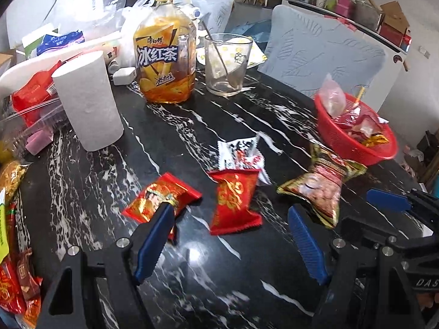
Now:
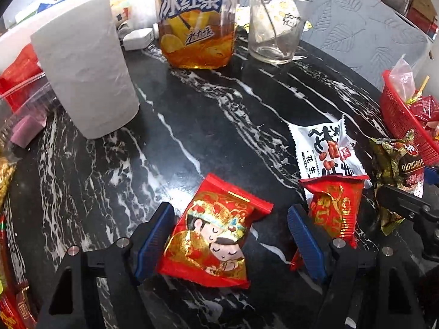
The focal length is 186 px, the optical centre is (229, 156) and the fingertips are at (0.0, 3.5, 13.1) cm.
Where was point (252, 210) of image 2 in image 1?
[183, 192]
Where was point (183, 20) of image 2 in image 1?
[153, 68]
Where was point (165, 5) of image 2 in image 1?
[141, 57]
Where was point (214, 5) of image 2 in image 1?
[173, 57]
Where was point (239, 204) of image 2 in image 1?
[177, 188]
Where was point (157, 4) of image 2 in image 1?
[136, 54]
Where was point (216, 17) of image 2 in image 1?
[175, 66]
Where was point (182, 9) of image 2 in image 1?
[152, 60]
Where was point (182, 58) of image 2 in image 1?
[154, 95]
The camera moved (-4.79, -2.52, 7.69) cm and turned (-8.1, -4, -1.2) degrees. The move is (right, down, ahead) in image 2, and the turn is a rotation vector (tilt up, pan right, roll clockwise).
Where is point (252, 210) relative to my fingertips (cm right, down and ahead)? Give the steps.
Match in image 1: (183, 192)
Lens distortion: small
With the camera's turn undone = (183, 192) rotated by (8.1, 4, 1.2) degrees = (197, 164)
Parallax in x = 197 - 252 = -55 px
Pixels from centre = 197 - 229 = -32 px
Depth = (focal length · move right - pixels from centre · move ahead) / parallax = (186 · (-4.79) - (-32) · 7.69) / (-55) = (-890.94 - (-246.08)) / (-55) = -644.86 / (-55) = 11.7 cm
Right of the camera = (x - centre x) · depth / focal length = (252 - 229) · 11.7 / 186 = 1.4 cm
Down from the camera = (y - centre y) · depth / focal length = (210 - 156) · 11.7 / 186 = 3.4 cm
From the fingertips = (right, down, depth) - fingertips = (1.4, 3.4, 11.7) - (0.0, 3.5, 13.1) = (1.4, -0.1, -1.4) cm
Would the fingertips close on that exact spot? yes
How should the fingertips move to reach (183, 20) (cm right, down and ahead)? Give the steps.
Match in image 1: (153, 68)
Lens distortion: too large to triangulate
Depth by eye ≈ 15.7 cm
Right of the camera ≈ -5.0 cm
Down from the camera ≈ -14.7 cm
From the fingertips = (right, down, depth) - fingertips = (-5.0, -14.7, 15.7) - (0.0, 3.5, 13.1) = (-5.0, -18.2, 2.6) cm
Would the fingertips close on that exact spot? no
